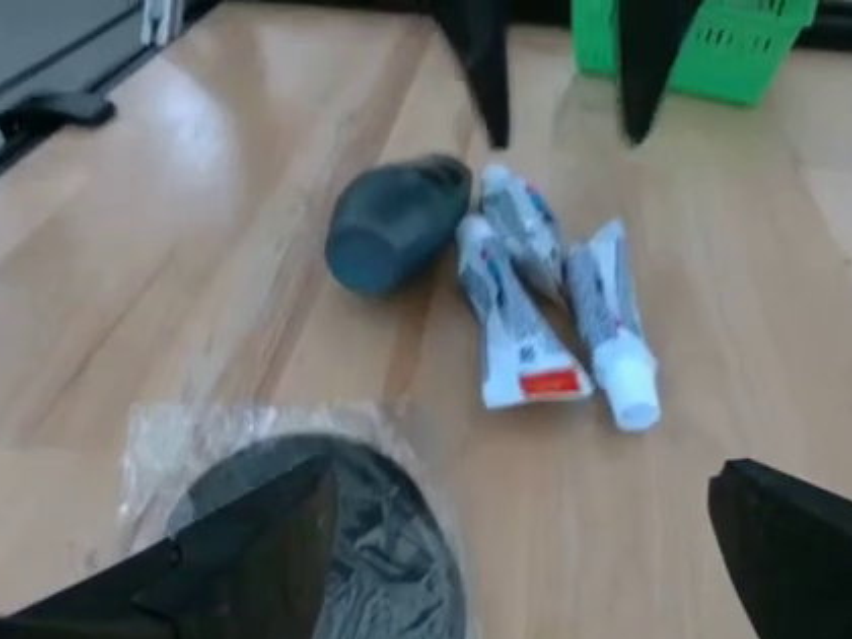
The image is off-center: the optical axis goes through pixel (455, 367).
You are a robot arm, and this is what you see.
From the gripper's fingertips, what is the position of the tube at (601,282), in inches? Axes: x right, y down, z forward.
[1.7, -2.0, 5.4]
